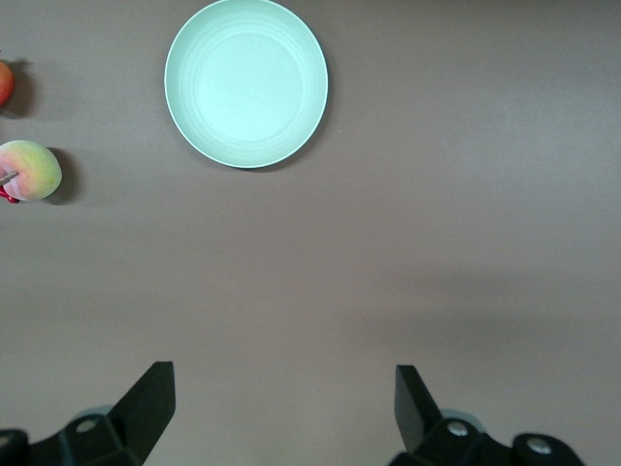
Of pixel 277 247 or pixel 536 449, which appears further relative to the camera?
pixel 277 247

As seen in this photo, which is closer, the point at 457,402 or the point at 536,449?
the point at 536,449

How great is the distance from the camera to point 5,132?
0.554 meters

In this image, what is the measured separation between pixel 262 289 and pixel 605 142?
548 mm

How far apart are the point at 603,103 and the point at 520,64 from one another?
132mm

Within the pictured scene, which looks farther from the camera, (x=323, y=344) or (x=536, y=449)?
(x=323, y=344)

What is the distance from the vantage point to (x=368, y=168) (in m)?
0.550

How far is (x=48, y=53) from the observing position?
53.8cm

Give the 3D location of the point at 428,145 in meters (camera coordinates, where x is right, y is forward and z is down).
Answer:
(0.167, 0.544, -0.130)

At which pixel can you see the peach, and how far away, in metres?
(29, 170), 0.497 metres

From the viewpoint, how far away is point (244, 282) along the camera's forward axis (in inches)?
22.73

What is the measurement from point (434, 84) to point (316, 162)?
0.200 m

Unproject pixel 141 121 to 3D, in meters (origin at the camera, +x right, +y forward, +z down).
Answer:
(-0.252, 0.548, -0.166)

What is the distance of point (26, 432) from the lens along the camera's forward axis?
0.623 metres

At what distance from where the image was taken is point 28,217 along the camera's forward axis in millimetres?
572

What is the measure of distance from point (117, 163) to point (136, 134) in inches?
2.06

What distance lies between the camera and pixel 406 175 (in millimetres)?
550

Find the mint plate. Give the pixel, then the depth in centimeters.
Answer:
(245,82), 53.5 centimeters

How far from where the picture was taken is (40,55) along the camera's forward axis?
21.18 inches
